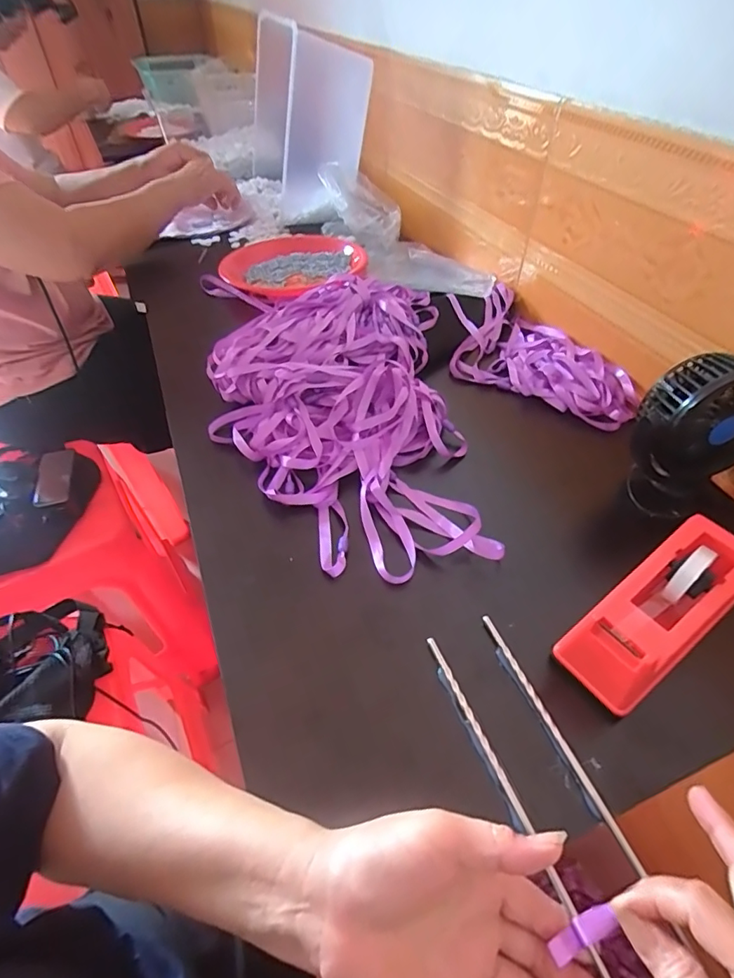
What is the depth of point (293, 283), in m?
0.808
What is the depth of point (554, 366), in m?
0.614
